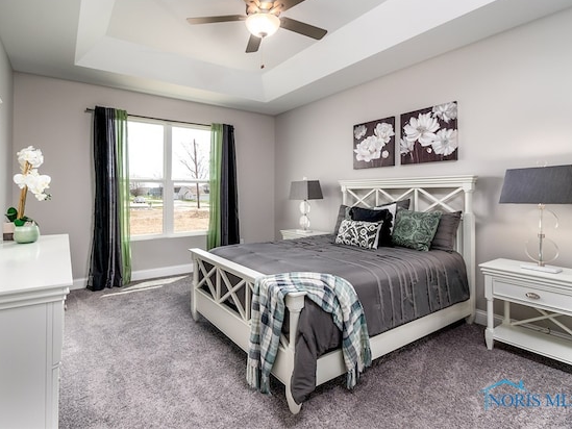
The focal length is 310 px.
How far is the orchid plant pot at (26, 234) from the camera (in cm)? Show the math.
Opposite edges: (13, 233), (40, 233)
Real size: about 19.0 cm
Apparent size = 40 - 13 = 27 px
Depth = focal length * real size / apparent size = 310 * 19.0 / 27 = 218.1 cm
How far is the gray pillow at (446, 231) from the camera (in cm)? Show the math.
Opposite edges: (450, 212), (442, 250)
Real size: about 36.4 cm
Apparent size = sqrt((450 - 442)^2 + (250 - 212)^2) = 39 px
Depth = focal length * real size / apparent size = 310 * 36.4 / 39 = 289.3 cm
